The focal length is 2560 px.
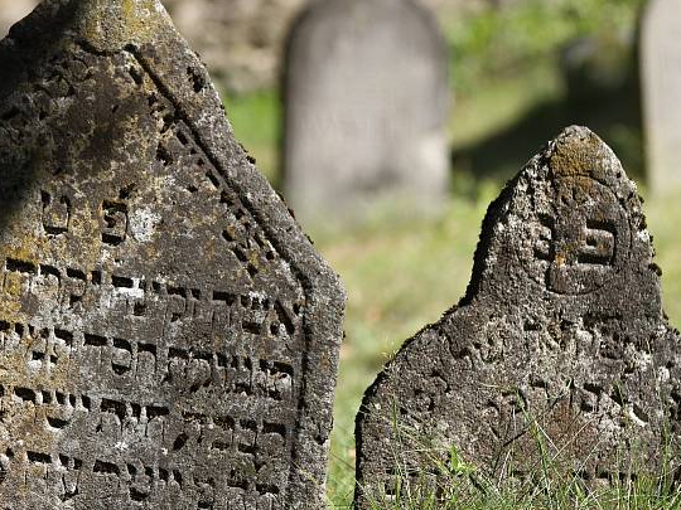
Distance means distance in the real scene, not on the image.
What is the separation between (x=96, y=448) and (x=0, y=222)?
0.53 m

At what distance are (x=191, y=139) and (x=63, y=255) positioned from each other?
0.37m

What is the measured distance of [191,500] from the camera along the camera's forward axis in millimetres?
5455

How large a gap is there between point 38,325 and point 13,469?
32 cm

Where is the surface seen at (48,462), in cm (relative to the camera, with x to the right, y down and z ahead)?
(-63, 45, 549)

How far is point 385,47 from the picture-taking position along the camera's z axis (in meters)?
18.1

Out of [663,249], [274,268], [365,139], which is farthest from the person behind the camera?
[365,139]

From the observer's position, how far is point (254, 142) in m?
22.8

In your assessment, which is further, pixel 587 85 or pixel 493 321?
pixel 587 85

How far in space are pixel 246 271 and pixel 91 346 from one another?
37 cm

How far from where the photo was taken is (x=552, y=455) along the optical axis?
561 cm

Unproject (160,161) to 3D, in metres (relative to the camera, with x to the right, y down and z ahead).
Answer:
(-0.38, -0.20, 5.42)

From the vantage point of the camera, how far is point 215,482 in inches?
215

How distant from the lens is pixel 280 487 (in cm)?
543

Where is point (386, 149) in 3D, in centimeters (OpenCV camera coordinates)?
(33, -75, 1811)

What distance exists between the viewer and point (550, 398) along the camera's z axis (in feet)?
18.4

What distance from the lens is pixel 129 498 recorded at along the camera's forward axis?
5477 mm

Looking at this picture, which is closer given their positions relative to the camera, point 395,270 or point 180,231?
point 180,231

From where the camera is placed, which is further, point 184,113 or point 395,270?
point 395,270

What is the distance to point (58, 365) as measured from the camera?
5.47 metres

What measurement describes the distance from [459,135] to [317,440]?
17307 mm

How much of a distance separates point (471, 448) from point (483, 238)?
1.51 ft

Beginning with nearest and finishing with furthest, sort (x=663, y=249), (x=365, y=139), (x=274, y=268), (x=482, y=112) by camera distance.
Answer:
(x=274, y=268) → (x=663, y=249) → (x=365, y=139) → (x=482, y=112)
